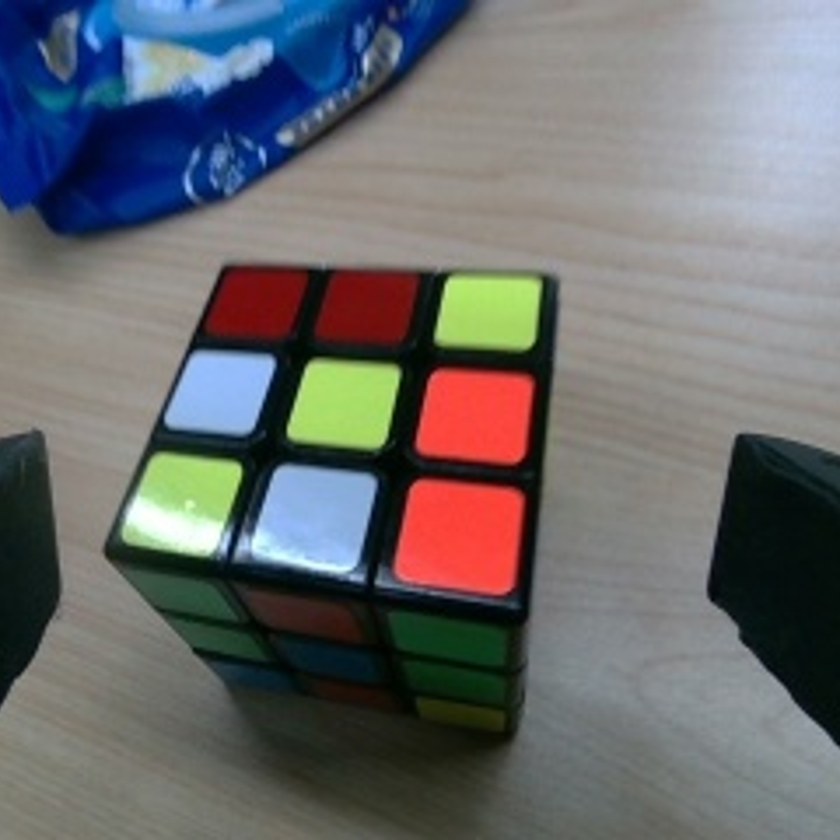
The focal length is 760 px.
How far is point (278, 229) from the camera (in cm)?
22.1
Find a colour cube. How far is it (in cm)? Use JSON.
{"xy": [320, 540], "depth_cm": 9.6}
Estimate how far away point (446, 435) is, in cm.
10.1
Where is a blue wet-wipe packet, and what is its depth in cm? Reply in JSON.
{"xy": [134, 103], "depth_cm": 22.7}
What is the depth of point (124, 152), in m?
0.228
